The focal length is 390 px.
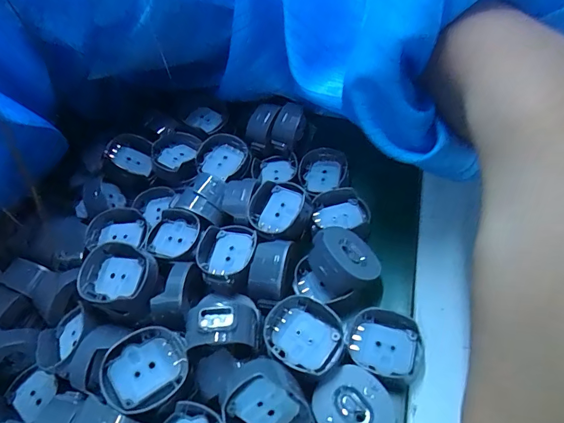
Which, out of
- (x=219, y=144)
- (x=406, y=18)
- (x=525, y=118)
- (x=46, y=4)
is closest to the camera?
(x=525, y=118)

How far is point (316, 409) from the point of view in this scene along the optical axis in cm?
13.3

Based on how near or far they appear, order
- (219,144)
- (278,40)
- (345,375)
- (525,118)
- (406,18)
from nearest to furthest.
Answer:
(525,118)
(406,18)
(345,375)
(278,40)
(219,144)

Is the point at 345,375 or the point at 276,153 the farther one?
the point at 276,153

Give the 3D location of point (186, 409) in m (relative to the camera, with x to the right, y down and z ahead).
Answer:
(-0.033, 0.068, 0.136)

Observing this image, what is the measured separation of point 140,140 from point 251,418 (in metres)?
0.157

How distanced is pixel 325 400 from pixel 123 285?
89mm

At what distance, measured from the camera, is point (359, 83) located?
0.437 ft

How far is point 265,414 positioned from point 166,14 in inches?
6.87

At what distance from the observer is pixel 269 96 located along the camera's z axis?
8.66 inches

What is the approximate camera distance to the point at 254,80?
0.217m

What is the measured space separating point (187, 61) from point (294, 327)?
14.8 centimetres

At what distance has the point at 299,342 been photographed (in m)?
0.142

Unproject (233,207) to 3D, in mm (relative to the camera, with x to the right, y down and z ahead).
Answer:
(-23, -2, 184)

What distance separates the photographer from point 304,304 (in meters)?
0.148

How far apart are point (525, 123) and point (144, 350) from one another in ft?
0.439

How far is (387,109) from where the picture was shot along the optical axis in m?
0.134

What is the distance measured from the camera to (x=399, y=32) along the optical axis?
0.388ft

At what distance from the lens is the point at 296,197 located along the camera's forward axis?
7.10 inches

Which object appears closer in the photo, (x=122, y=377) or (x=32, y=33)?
(x=122, y=377)

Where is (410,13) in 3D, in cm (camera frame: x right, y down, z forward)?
(3.8, -5.8, 11.6)

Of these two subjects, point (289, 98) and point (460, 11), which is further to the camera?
point (289, 98)

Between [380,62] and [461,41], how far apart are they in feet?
0.084
